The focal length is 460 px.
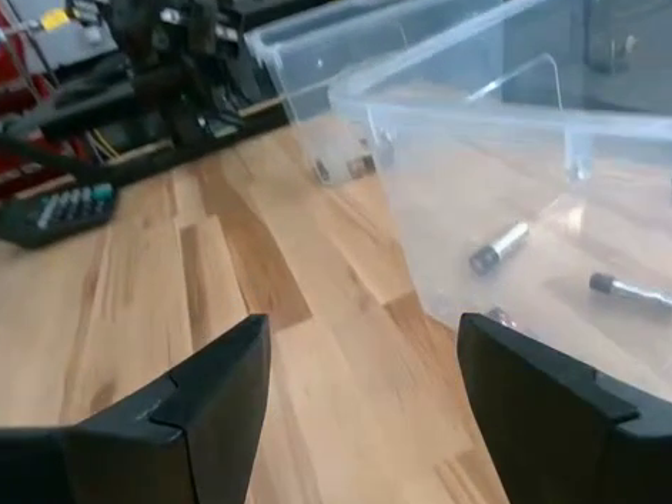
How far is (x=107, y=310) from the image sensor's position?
404 millimetres

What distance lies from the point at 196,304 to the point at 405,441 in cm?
21.7

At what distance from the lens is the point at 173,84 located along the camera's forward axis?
2.089ft

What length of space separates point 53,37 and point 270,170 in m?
2.402

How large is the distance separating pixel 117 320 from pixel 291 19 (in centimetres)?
39.9

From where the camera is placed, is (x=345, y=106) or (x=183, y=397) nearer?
(x=183, y=397)

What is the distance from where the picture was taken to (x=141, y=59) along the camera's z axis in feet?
1.940

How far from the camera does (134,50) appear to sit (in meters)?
0.561

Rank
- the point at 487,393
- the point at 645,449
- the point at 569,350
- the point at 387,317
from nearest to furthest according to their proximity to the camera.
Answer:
the point at 645,449 → the point at 487,393 → the point at 569,350 → the point at 387,317

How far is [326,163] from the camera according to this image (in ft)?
1.592

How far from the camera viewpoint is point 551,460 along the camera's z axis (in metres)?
0.070

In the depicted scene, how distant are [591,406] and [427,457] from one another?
6.90 inches

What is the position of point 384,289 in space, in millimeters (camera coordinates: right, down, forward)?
(34, 27, 332)

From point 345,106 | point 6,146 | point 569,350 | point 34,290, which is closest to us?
point 345,106

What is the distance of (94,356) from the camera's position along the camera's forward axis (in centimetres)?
35.3

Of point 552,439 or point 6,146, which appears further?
point 6,146

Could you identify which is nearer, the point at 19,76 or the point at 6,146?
the point at 6,146

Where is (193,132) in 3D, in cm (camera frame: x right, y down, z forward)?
(-21.5, -18.0, 69.2)

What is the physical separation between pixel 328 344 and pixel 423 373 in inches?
2.61

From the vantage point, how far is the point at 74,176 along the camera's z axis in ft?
2.185

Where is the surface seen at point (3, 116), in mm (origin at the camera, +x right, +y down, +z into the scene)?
(-1515, -616, 2056)

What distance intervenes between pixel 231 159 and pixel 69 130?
24.82 inches

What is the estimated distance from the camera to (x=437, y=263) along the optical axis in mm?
260
